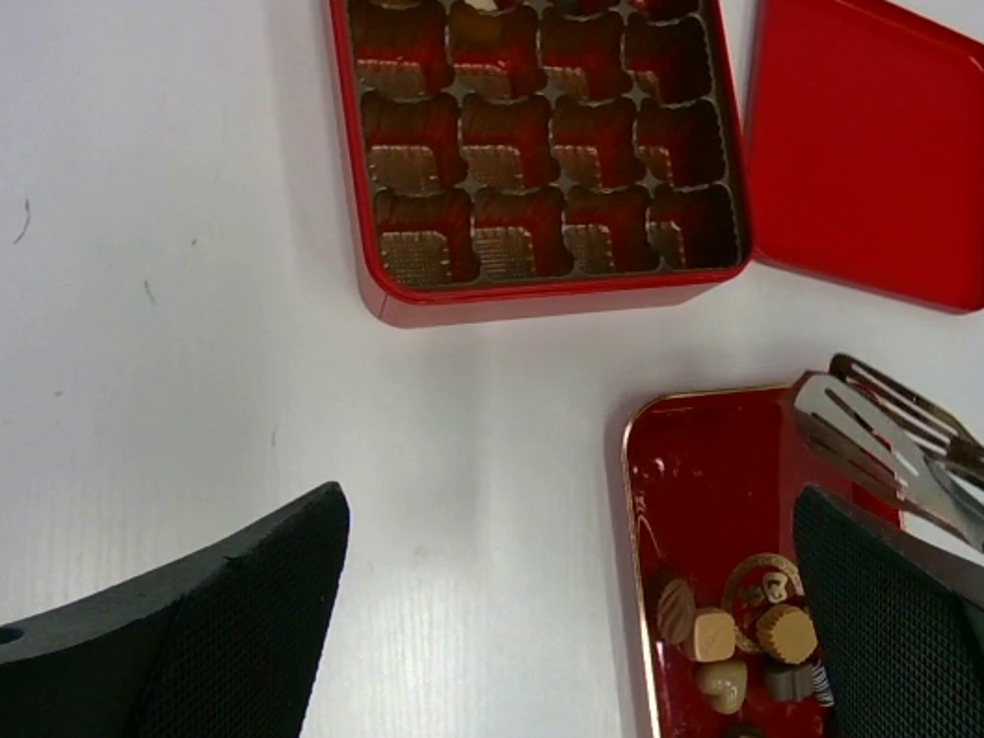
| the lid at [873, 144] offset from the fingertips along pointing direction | 13.2 inches |
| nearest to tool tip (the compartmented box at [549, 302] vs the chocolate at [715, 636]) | The compartmented box |
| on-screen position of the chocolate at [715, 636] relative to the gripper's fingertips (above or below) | Below |
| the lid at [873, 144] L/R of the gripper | Right |
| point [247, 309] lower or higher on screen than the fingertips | Higher |
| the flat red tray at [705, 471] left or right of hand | Right |
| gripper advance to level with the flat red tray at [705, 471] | 5.8 inches |
